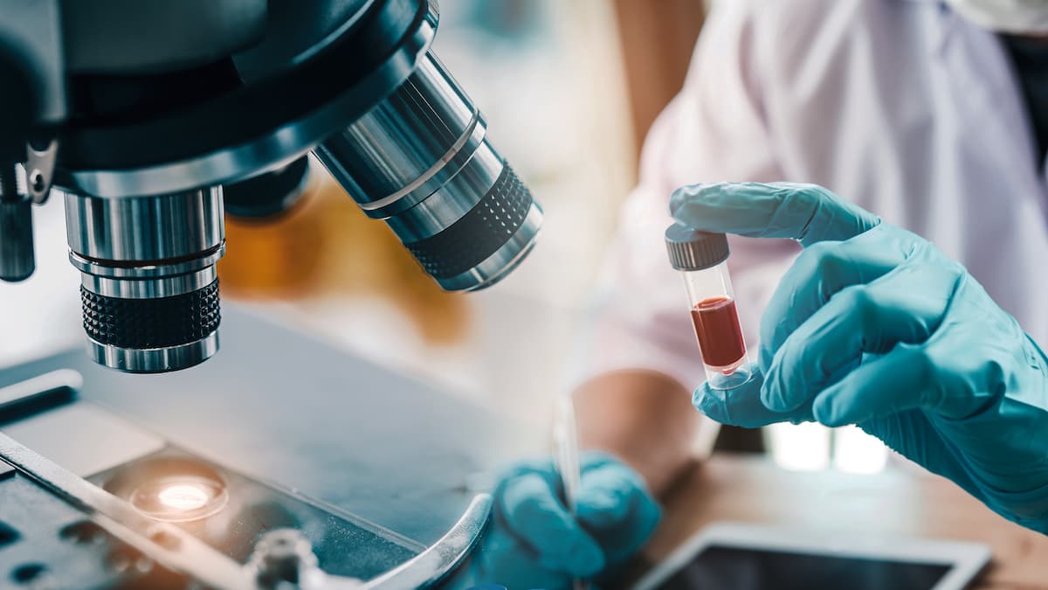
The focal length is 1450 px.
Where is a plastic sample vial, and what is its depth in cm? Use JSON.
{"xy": [709, 303], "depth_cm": 49.6}
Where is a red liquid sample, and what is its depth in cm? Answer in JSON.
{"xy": [719, 333], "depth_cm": 49.1}
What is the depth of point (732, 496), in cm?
63.3
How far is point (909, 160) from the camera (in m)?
0.754
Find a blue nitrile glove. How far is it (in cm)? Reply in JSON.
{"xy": [561, 537], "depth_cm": 57.5}
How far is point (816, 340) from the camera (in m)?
0.449
